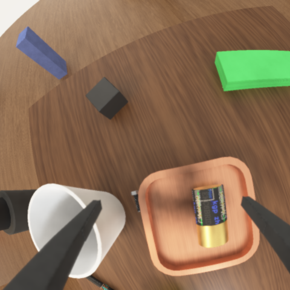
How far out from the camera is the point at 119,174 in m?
0.206

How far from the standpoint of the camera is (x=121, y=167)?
20.7cm

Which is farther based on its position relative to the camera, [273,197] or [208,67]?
[208,67]

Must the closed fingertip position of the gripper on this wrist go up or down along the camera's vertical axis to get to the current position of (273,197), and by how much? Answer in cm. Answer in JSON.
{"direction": "down", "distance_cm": 2.1}

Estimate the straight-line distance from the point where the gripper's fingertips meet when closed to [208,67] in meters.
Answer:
0.184

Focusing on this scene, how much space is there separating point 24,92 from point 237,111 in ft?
7.224

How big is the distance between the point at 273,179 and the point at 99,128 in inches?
9.25

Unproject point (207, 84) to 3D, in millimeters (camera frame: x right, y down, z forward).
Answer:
(79, -79, 197)

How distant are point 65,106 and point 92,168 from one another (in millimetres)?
115

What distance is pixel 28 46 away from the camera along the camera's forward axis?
94.0cm

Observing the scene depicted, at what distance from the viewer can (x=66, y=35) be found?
63.00 inches

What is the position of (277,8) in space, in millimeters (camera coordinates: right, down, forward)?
(1434, -1565, 1019)

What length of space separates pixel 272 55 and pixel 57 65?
160.2 cm

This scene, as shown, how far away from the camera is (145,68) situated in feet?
0.729

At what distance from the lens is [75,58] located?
1.456 meters

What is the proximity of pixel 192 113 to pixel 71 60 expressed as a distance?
1.729 meters

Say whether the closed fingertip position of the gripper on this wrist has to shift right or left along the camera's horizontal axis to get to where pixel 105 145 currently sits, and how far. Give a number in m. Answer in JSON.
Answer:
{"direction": "left", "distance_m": 0.072}

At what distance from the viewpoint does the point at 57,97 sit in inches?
10.13

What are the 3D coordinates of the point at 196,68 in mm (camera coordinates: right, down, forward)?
(68, -104, 204)

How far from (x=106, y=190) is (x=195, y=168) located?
0.370ft

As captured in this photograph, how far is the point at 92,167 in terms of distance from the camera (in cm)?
21.7

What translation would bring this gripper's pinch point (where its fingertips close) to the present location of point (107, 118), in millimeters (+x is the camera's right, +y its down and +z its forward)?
(-71, -78, 111)

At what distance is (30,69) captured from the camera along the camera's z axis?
166.4 cm

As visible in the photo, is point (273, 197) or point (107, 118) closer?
point (273, 197)
